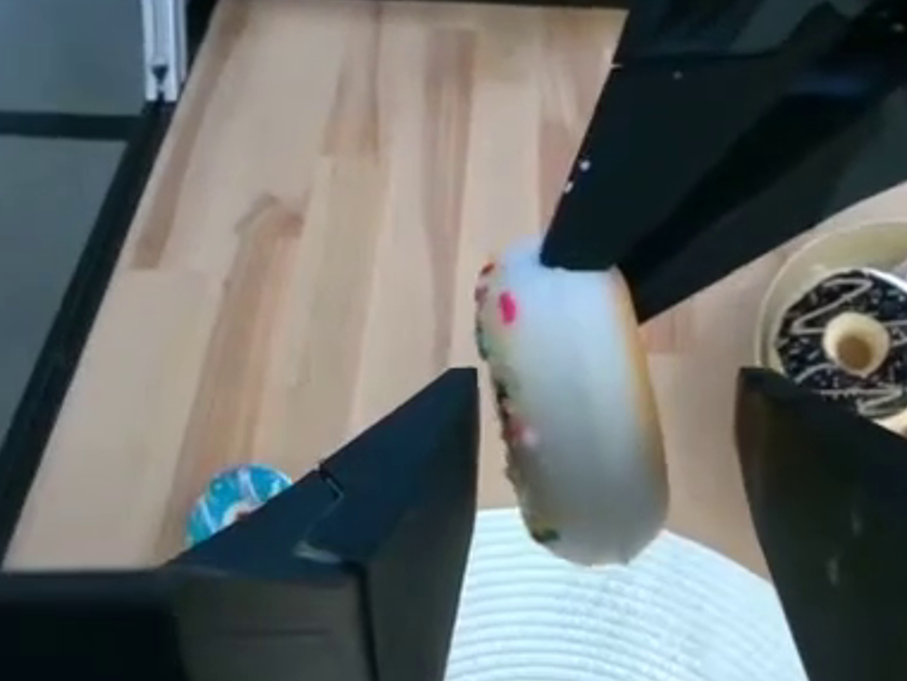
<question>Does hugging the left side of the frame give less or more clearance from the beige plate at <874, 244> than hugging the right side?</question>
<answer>more</answer>
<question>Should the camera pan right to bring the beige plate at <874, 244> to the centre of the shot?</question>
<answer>yes</answer>
